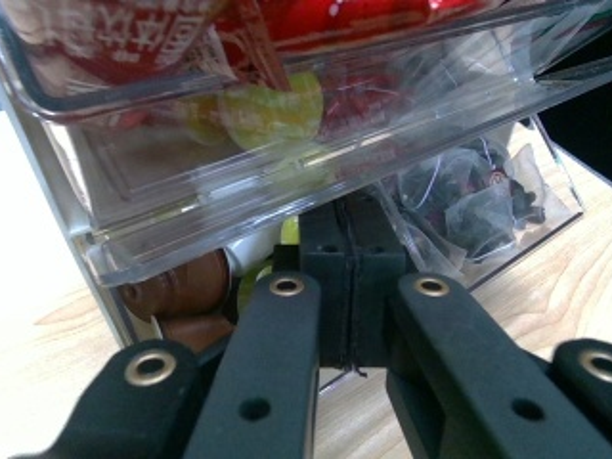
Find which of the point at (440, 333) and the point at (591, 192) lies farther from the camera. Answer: The point at (591, 192) is farther.
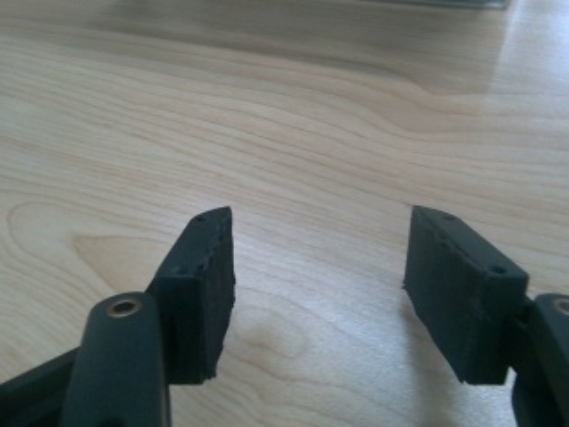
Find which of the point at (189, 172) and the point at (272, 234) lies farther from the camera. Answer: The point at (189, 172) is farther.
